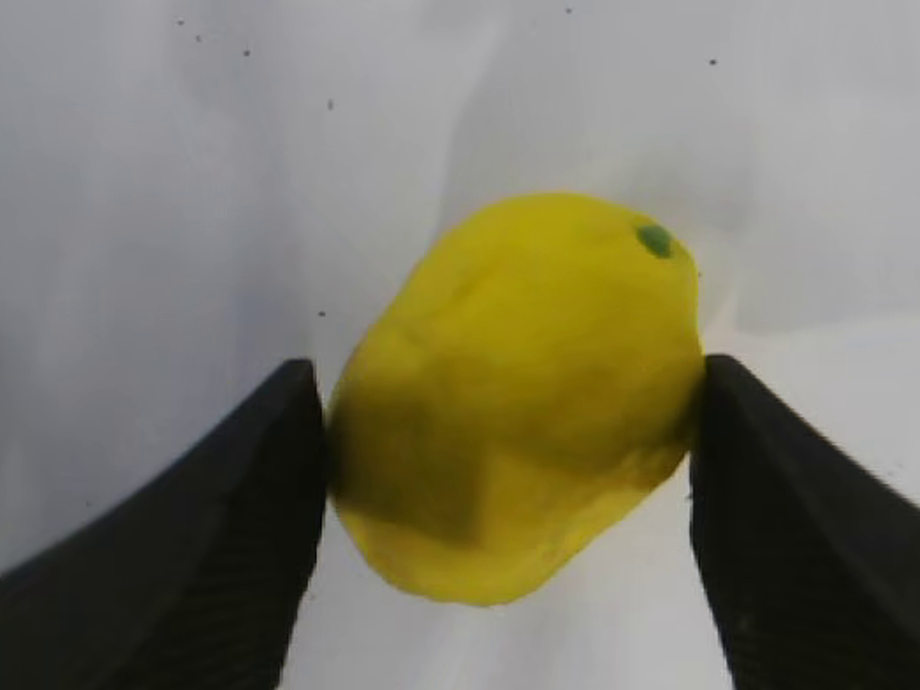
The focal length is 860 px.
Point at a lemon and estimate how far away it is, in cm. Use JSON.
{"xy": [514, 400], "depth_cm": 11.1}
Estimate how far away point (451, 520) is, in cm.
11.3
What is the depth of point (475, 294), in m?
0.116
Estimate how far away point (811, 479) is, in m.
0.086
